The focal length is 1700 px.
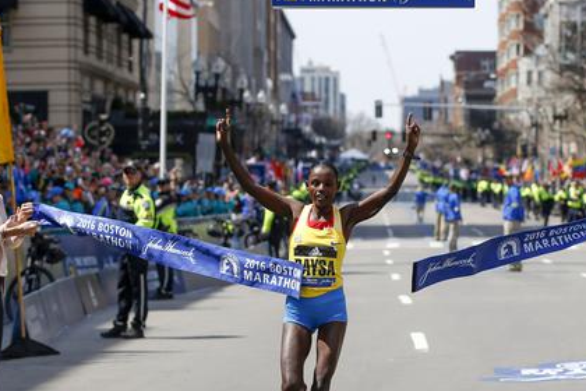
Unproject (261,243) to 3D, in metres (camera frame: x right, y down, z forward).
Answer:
(-0.85, 1.31, 46.25)

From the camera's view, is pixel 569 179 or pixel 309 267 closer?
pixel 309 267

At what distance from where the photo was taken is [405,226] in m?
70.8

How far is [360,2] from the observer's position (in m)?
19.1

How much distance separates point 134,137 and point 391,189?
55870 millimetres

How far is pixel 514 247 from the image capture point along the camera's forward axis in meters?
11.8

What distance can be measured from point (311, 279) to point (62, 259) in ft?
52.0

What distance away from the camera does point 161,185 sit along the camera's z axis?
31.0 meters

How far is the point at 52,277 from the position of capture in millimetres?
26169

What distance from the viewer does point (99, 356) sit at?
717 inches

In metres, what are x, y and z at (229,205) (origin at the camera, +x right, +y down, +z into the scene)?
(-1.80, 0.30, 48.39)

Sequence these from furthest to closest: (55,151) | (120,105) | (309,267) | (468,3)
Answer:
(120,105)
(55,151)
(468,3)
(309,267)

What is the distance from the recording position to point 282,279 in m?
10.1

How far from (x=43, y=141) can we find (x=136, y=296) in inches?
920

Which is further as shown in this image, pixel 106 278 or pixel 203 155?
pixel 203 155

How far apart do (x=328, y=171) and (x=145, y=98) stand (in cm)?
6334

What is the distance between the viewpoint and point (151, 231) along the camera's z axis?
38.2 feet

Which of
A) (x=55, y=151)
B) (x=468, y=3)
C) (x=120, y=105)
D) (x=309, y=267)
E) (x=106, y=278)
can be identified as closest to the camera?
(x=309, y=267)

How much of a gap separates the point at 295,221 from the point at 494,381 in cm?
514

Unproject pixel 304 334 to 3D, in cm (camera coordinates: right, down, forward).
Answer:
(7, 81, 996)

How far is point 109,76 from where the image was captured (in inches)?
2630

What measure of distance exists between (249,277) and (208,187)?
132 ft

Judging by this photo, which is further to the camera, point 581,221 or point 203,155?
point 203,155
